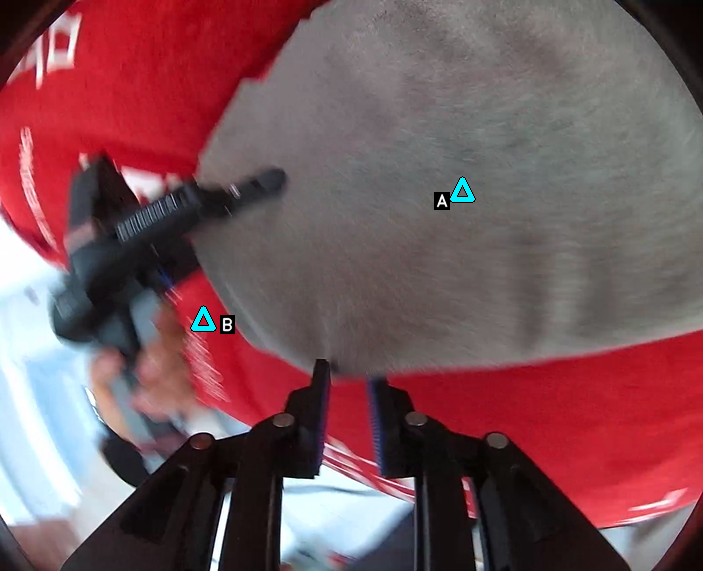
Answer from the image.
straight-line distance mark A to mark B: 19.7 inches.
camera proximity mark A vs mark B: Mark A.
